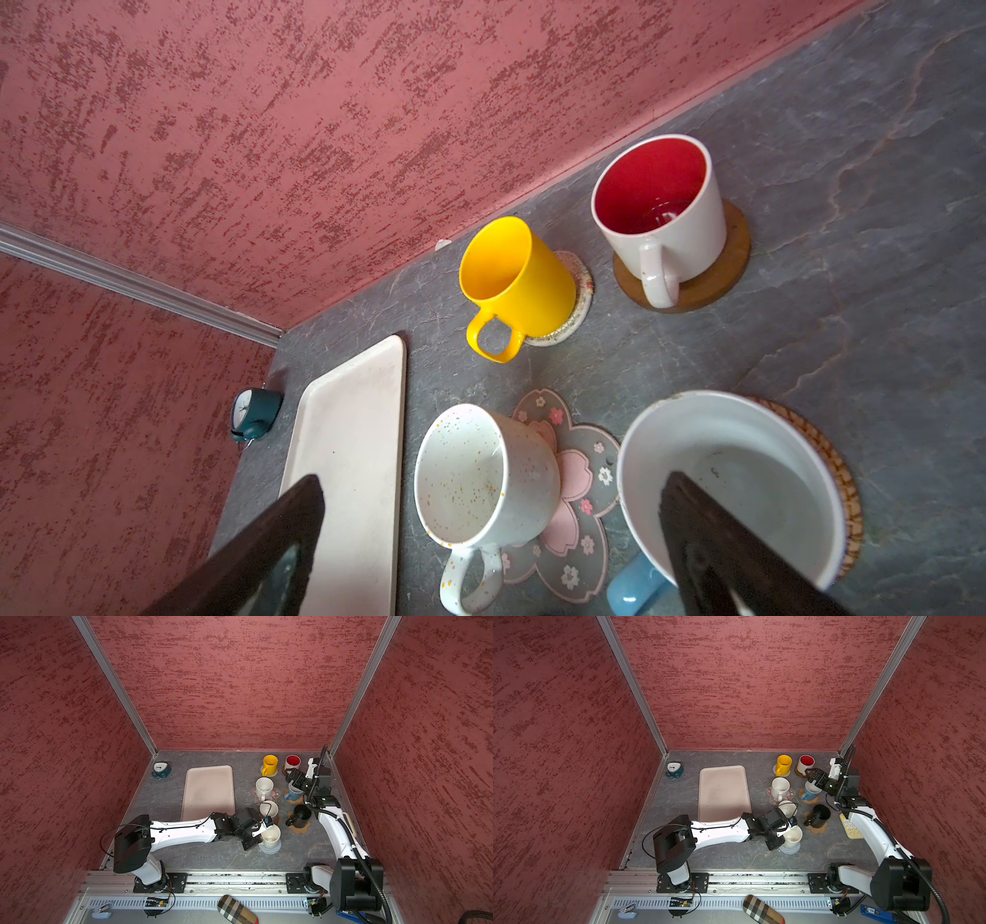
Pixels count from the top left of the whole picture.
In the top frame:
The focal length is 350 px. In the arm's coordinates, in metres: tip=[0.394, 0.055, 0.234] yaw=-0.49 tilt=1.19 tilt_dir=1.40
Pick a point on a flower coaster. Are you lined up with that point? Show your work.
Flower coaster: pixel (573, 468)
Where the gripper would land if it went straight down: (624, 521)
Gap right in the image ~ -0.072 m
Gap up in the image ~ 0.046 m
Image right, in the arm's axes = (cos(yaw), sin(yaw)) = (cos(-0.49), sin(-0.49)) = (0.882, -0.471)
Image up, in the arm's axes = (-sin(yaw), cos(yaw)) = (0.471, 0.882)
Move = gap right * image right + gap up * image up = -0.072 * (0.882, -0.471) + 0.046 * (0.471, 0.882) = (-0.042, 0.074) m
New position = tip + move = (0.394, 0.055) + (-0.042, 0.074) = (0.352, 0.129) m
Distance to move = sqrt((-0.042)**2 + 0.074**2) = 0.085 m
Lined up (within 0.02 m)? 0.085 >= 0.02, so no
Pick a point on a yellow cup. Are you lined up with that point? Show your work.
Yellow cup: pixel (517, 283)
Where the gripper would land if it went straight down: (624, 521)
Gap right in the image ~ -0.050 m
Gap up in the image ~ 0.160 m
Image right, in the arm's axes = (cos(yaw), sin(yaw)) = (cos(-0.49), sin(-0.49)) = (0.882, -0.471)
Image up, in the arm's axes = (-sin(yaw), cos(yaw)) = (0.471, 0.882)
Move = gap right * image right + gap up * image up = -0.050 * (0.882, -0.471) + 0.160 * (0.471, 0.882) = (0.031, 0.165) m
New position = tip + move = (0.394, 0.055) + (0.031, 0.165) = (0.425, 0.220) m
Distance to move = sqrt(0.031**2 + 0.165**2) = 0.168 m
Lined up (within 0.02 m)? 0.168 >= 0.02, so no
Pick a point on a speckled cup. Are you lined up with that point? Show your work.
Speckled cup: pixel (480, 481)
Where the gripper would land if it went straight down: (624, 521)
Gap right in the image ~ -0.158 m
Gap up in the image ~ 0.044 m
Image right, in the arm's axes = (cos(yaw), sin(yaw)) = (cos(-0.49), sin(-0.49)) = (0.882, -0.471)
Image up, in the arm's axes = (-sin(yaw), cos(yaw)) = (0.471, 0.882)
Move = gap right * image right + gap up * image up = -0.158 * (0.882, -0.471) + 0.044 * (0.471, 0.882) = (-0.119, 0.113) m
New position = tip + move = (0.394, 0.055) + (-0.119, 0.113) = (0.275, 0.168) m
Distance to move = sqrt((-0.119)**2 + 0.113**2) = 0.164 m
Lined up (within 0.02 m)? 0.164 >= 0.02, so no
